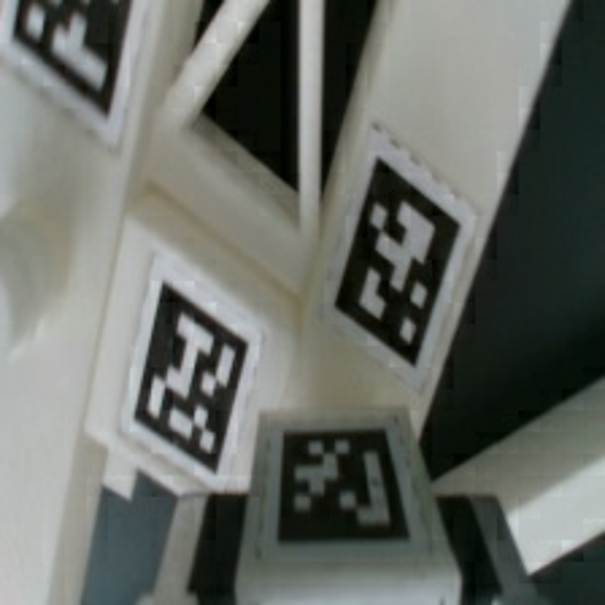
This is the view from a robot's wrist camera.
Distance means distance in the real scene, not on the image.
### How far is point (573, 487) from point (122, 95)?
19.6 centimetres

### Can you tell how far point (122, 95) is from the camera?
8.4 centimetres

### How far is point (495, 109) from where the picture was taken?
8.6 centimetres

